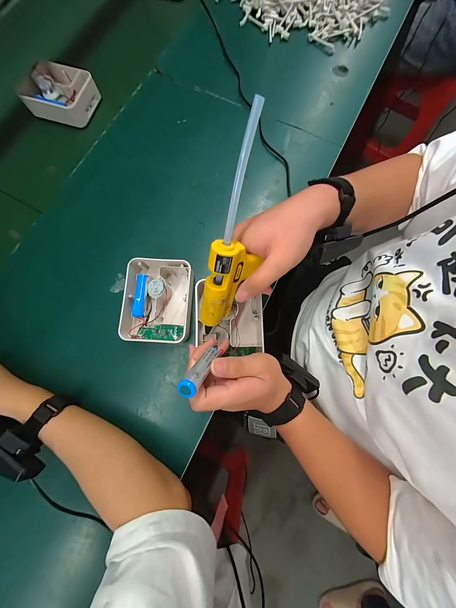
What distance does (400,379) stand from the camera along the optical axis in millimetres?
231

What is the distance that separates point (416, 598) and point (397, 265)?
1.149 ft

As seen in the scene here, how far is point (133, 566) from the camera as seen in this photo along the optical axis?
21.0cm

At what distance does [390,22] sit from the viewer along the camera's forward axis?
0.495 metres

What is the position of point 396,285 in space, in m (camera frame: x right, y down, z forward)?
(0.207, -0.023, 0.265)

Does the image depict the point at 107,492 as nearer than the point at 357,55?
Yes

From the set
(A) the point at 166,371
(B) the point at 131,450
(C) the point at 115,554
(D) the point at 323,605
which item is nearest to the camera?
(C) the point at 115,554

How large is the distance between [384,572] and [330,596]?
1068mm

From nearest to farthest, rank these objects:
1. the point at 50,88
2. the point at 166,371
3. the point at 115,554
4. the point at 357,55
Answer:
the point at 115,554, the point at 166,371, the point at 50,88, the point at 357,55

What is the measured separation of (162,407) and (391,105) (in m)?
1.531

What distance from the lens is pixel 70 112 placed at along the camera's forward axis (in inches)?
16.71

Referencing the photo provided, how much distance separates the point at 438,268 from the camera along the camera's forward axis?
22.7 cm

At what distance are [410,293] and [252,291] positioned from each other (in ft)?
0.596

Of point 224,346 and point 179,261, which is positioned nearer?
point 224,346

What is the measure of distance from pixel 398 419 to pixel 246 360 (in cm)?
16.9

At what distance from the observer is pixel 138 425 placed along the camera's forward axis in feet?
1.077

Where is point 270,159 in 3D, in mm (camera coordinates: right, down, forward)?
(84, -285, 426)

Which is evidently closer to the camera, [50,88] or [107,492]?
[107,492]

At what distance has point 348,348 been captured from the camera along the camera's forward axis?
33.3 cm

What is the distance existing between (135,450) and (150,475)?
3.6cm

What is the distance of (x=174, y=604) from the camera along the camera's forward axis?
194 millimetres

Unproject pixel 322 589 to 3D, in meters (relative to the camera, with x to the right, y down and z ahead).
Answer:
(0.381, 1.153, 0.870)

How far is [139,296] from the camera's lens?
0.340 m
